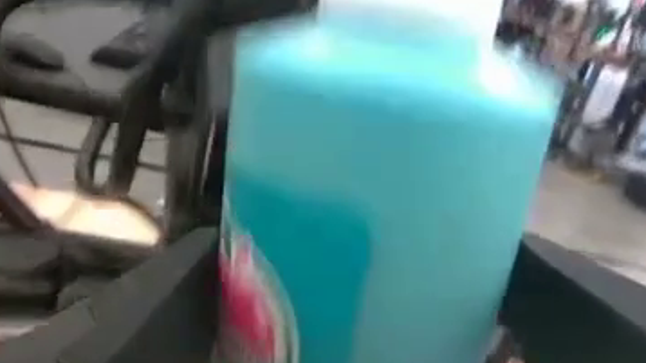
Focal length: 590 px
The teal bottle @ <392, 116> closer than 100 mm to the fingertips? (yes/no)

yes

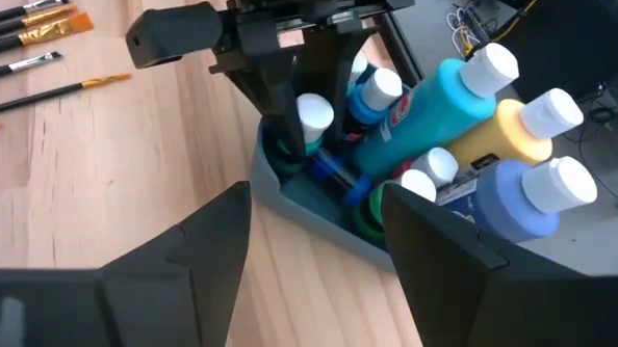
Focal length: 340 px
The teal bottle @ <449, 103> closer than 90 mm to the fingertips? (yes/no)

no

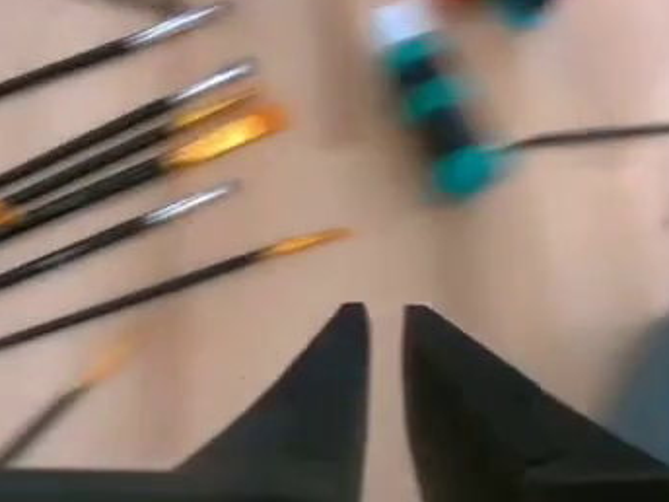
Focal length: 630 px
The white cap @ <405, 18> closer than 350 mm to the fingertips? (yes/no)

yes

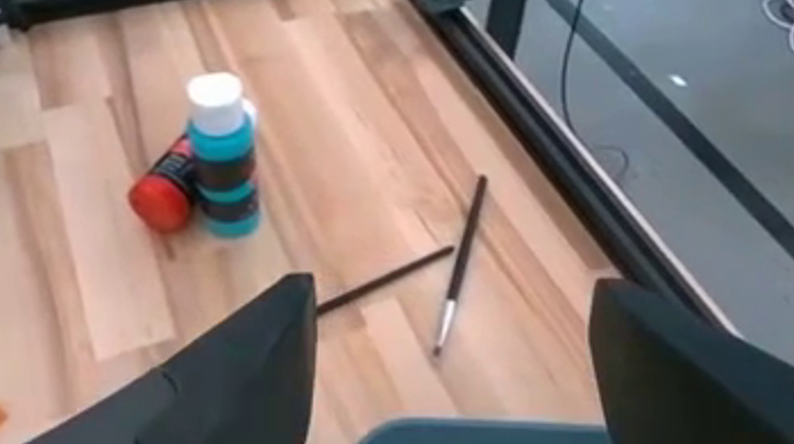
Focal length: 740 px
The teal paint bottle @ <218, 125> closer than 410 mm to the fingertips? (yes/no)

yes

